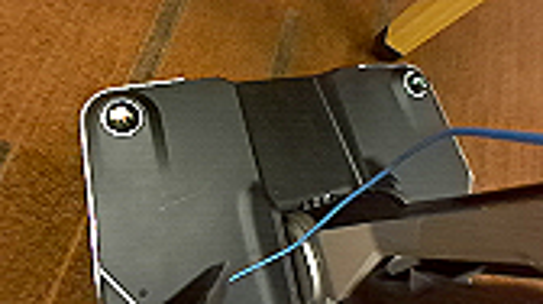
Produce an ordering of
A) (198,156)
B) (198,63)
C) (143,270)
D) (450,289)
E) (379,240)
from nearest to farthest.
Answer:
(450,289)
(379,240)
(143,270)
(198,156)
(198,63)

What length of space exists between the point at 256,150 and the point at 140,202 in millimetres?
187

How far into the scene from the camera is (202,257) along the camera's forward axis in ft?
1.252

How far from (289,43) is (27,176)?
2.367ft

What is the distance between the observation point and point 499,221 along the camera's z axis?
0.181 m

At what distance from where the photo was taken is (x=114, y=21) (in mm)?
712

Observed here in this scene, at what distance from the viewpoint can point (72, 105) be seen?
632 mm

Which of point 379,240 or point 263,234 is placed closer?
point 379,240

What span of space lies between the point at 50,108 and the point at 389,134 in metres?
0.696

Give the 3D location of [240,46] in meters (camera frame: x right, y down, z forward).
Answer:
(-0.085, -0.296, 0.825)

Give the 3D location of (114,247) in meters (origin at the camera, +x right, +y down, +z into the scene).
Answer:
(-0.193, 0.118, 0.363)

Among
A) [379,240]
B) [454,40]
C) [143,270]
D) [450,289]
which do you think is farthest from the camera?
[454,40]

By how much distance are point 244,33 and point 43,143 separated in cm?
55.4

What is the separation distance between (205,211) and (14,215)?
444mm

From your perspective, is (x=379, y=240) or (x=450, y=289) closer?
(x=450, y=289)

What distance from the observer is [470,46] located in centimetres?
117.0

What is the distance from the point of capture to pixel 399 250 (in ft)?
0.808

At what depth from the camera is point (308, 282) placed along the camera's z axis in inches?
13.47

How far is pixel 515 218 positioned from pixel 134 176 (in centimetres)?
39.2

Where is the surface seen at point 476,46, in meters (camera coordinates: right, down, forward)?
(0.832, -0.427, 1.189)

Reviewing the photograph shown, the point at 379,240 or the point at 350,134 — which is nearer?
the point at 379,240

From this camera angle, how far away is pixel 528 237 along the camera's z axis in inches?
6.65

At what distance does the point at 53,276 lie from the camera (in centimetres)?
57.4
